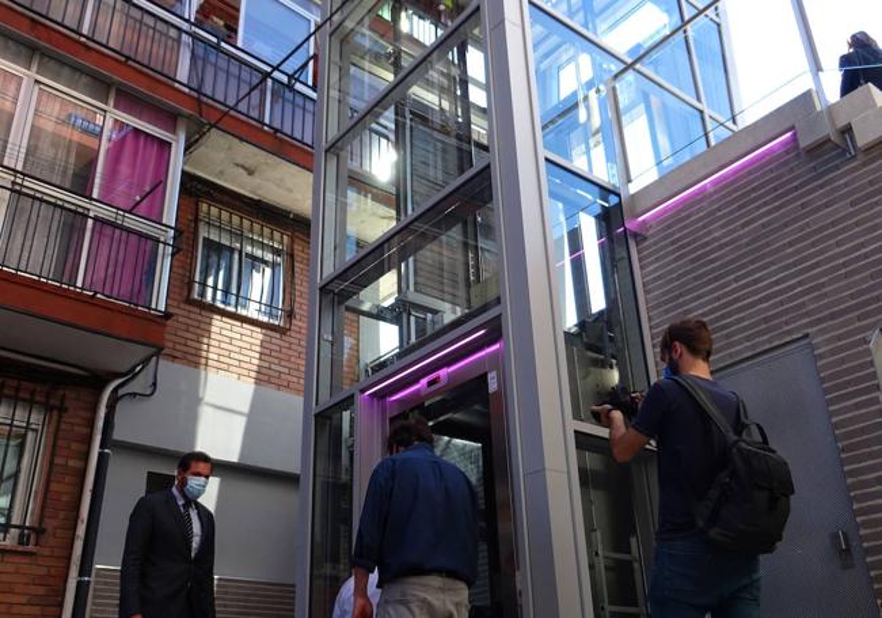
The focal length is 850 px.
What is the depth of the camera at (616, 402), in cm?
398.6
